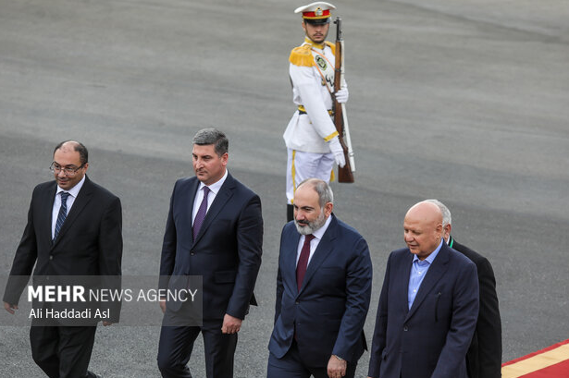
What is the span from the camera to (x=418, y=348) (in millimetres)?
11149

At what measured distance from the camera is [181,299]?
13.0 m

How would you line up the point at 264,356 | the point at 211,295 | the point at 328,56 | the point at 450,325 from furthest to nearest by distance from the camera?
the point at 328,56 → the point at 264,356 → the point at 211,295 → the point at 450,325

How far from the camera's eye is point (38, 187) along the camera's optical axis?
44.3ft

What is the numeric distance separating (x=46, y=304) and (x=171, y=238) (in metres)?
1.00

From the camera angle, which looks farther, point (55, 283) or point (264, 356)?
point (264, 356)

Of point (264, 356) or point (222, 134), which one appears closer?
point (222, 134)

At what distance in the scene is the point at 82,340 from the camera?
13218mm

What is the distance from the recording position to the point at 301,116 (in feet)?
63.9

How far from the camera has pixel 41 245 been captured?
13312mm

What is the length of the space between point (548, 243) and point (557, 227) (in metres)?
1.13

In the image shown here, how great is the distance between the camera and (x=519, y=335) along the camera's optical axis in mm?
16750

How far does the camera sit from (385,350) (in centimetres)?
1149

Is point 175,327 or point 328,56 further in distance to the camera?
point 328,56

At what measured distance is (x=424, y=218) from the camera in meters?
11.0

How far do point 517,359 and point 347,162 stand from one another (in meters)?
4.33

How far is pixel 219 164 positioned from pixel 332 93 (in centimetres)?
638

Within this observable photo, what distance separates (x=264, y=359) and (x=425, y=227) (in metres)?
4.74

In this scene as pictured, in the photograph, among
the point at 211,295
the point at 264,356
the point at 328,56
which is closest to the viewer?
the point at 211,295

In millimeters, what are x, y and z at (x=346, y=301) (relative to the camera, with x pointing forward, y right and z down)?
(12094, 391, 713)

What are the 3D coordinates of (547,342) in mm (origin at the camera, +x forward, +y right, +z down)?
(16501, 2263, 1323)

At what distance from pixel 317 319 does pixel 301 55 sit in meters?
7.21

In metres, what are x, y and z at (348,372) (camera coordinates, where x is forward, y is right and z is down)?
(12.13, 0.40, 1.17)
